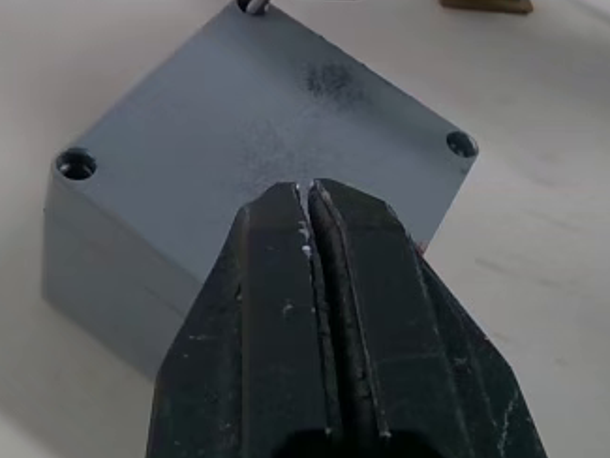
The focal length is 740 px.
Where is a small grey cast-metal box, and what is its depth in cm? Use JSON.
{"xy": [258, 102], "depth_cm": 17.5}
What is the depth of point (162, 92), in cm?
16.9
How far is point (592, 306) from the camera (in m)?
0.23
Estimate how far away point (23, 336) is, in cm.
18.1
